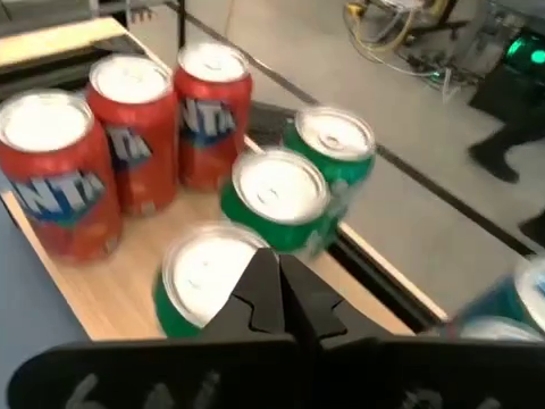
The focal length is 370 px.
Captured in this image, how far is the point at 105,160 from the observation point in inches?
8.96

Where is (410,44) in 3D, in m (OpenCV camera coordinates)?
(0.977, -1.139, 2.701)

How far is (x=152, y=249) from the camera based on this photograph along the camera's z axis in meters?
0.30

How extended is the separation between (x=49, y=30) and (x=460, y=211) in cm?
161.6

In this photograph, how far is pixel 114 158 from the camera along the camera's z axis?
25.8 centimetres

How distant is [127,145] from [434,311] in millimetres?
302

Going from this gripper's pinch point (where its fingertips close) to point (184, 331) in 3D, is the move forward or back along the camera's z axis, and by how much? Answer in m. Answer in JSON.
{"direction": "forward", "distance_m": 0.043}

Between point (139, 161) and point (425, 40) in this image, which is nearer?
point (139, 161)

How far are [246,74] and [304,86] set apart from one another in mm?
1901

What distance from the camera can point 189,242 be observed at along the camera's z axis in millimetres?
168

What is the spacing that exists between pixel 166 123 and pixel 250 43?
226.1 centimetres

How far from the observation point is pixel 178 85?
10.49 inches

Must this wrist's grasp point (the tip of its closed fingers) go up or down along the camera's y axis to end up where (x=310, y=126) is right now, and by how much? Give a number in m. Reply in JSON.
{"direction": "up", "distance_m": 0.070}

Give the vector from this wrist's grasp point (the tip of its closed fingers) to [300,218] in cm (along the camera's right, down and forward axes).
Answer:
(1.3, -1.1, 8.6)

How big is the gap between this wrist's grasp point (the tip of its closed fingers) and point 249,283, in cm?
3.0

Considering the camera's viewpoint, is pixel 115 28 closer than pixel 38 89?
No

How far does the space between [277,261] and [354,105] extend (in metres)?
2.07

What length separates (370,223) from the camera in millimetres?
1495

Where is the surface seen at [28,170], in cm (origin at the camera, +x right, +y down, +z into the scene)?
(-13.7, -1.9, 19.5)

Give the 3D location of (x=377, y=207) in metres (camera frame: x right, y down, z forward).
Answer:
(0.429, 0.012, 1.558)

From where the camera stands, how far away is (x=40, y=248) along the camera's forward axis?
278 mm

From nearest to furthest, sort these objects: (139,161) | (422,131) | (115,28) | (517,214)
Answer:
(139,161) < (115,28) < (517,214) < (422,131)

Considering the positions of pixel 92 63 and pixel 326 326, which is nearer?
pixel 326 326

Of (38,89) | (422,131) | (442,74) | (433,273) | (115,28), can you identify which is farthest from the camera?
(442,74)

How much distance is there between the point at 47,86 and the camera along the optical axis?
0.46m

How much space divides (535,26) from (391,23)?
90.4 cm

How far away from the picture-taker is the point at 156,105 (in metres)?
0.24
